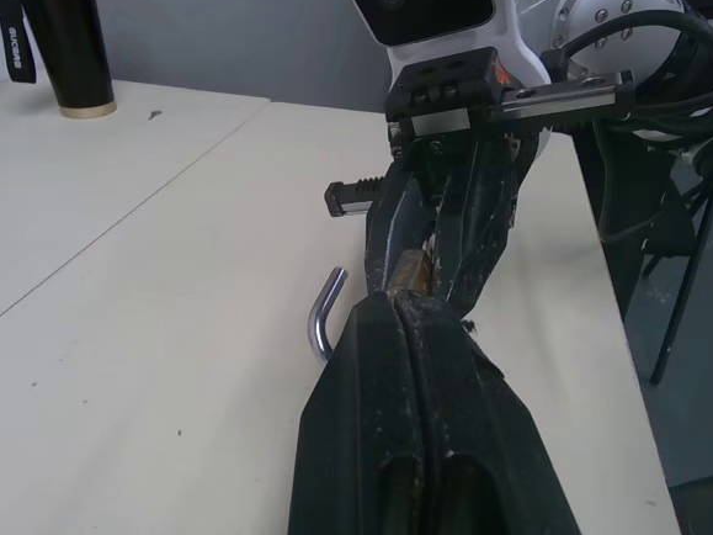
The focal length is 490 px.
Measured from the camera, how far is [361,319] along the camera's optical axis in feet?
0.26

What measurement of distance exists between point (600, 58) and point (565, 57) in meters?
0.02

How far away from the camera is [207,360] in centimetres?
26.6

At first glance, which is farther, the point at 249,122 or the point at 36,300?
the point at 249,122

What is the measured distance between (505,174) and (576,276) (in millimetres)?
226

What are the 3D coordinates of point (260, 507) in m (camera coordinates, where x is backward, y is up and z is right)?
(-0.204, -0.101, -0.041)

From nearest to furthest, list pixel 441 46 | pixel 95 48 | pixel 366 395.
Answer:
pixel 366 395, pixel 441 46, pixel 95 48

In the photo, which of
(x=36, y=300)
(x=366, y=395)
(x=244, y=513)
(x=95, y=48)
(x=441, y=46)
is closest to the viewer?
(x=366, y=395)

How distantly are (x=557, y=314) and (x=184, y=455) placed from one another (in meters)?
0.23

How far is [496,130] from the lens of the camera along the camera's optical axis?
0.15 m

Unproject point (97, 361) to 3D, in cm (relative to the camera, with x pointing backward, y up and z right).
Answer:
(-26.1, -5.1, -14.1)

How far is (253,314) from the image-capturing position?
29.5 centimetres

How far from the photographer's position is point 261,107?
23.02 inches

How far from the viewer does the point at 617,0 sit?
0.21 metres

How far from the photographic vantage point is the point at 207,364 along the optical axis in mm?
263

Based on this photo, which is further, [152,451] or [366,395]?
[152,451]

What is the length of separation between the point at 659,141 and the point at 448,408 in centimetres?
27.4

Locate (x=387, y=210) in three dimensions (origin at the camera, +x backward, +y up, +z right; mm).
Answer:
(-134, 16, 8)

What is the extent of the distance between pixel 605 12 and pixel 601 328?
0.18 meters

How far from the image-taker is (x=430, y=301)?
8.5 centimetres

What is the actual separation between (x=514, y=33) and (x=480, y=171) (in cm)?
4.9

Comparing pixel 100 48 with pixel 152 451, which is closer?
pixel 152 451

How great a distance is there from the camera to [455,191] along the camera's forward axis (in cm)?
13.3
